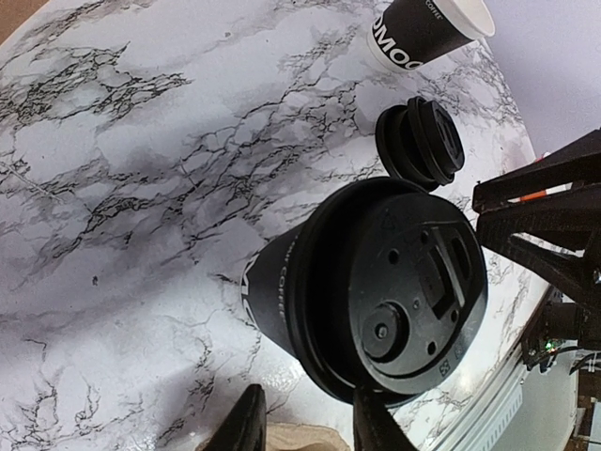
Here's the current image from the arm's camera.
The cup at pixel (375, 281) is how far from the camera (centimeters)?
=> I'd say 9.2 cm.
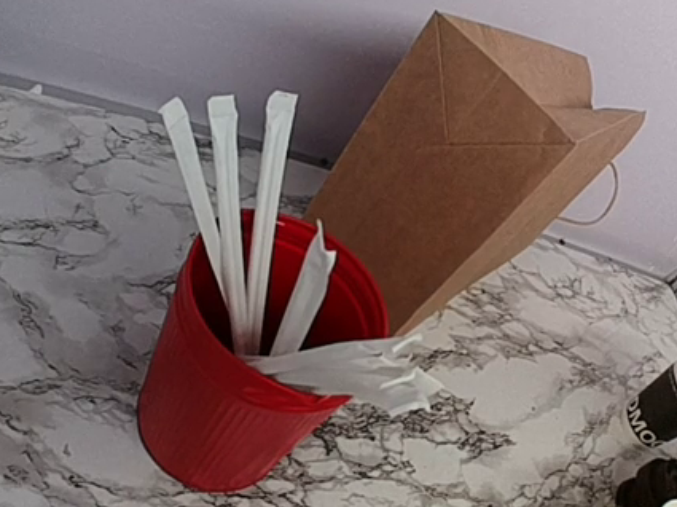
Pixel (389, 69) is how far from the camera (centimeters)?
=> I'd say 55.2 cm.
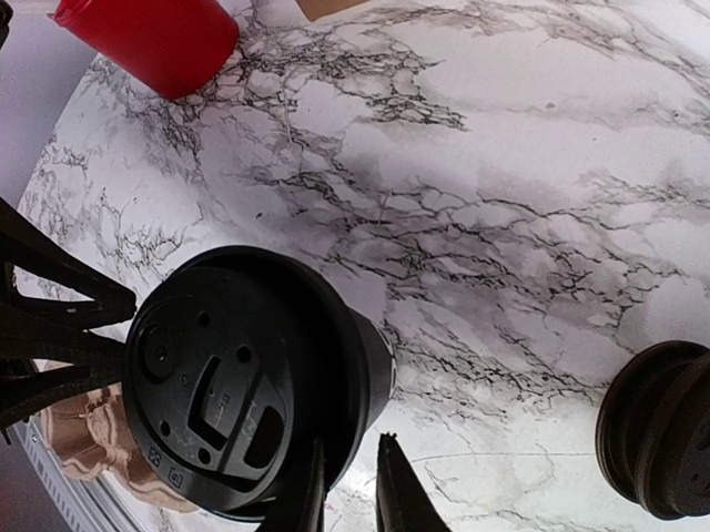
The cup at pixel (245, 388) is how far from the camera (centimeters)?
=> I'd say 9.4 cm.
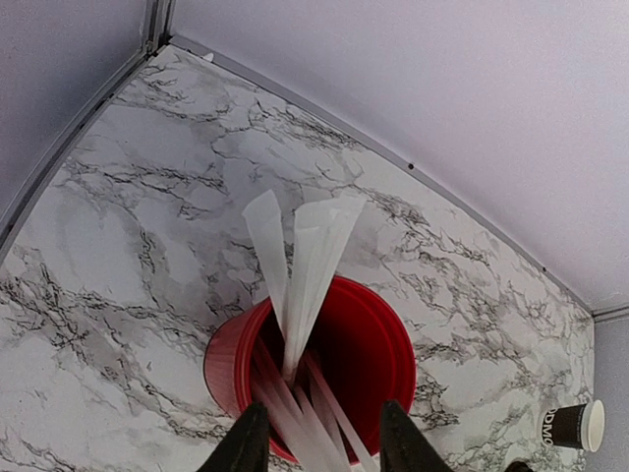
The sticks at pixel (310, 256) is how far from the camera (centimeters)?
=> I'd say 12.8 cm.
